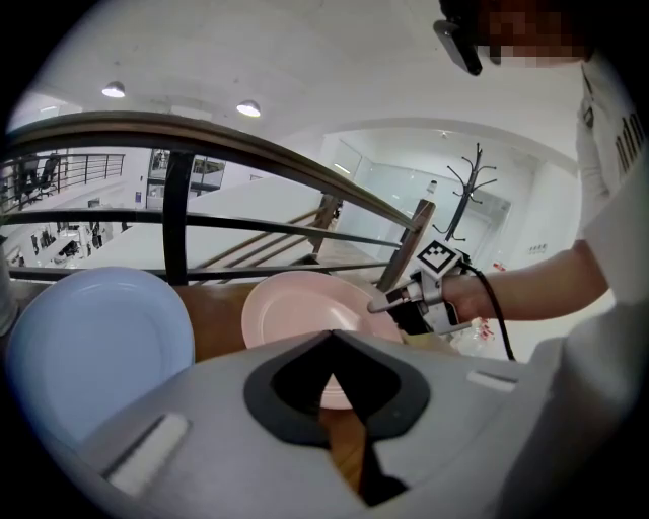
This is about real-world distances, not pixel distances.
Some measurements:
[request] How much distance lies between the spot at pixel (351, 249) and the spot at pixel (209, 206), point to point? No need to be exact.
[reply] 9 ft
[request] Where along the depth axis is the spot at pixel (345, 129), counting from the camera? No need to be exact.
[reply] 7 ft
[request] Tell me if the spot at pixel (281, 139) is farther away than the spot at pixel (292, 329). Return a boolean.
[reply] true
